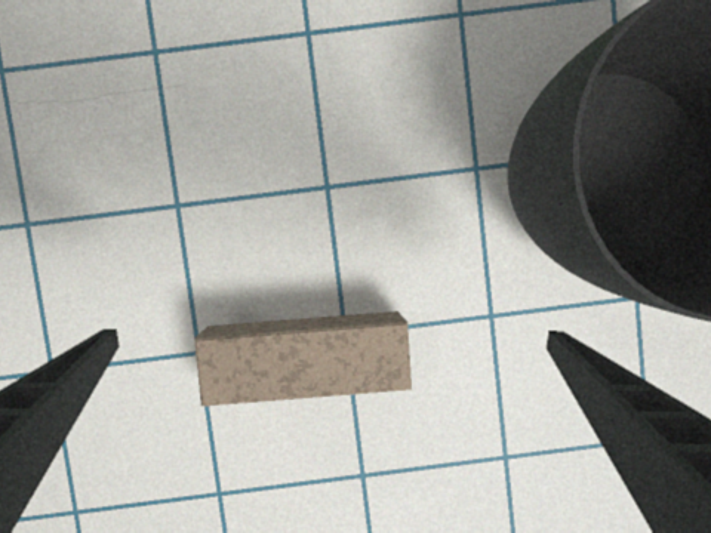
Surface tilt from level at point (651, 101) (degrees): 0 degrees
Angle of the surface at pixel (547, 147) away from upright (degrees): 1 degree
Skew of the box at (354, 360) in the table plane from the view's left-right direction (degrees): 4 degrees
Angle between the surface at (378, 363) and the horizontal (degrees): 0 degrees
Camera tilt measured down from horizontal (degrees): 84 degrees
